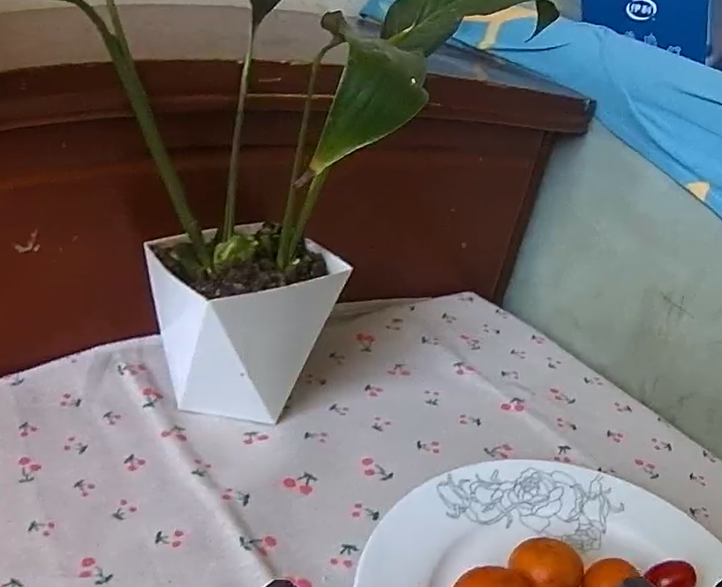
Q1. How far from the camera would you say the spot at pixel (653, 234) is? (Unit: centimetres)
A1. approx. 44.8 cm

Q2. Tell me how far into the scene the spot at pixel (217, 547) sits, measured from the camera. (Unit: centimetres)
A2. approx. 26.5 cm

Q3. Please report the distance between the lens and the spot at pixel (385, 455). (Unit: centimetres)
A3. approx. 34.1 cm

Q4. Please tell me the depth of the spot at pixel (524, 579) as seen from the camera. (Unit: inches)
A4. approx. 9.3 in

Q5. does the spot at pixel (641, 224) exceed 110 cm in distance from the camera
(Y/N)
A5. N

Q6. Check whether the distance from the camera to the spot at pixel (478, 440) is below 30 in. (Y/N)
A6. Y

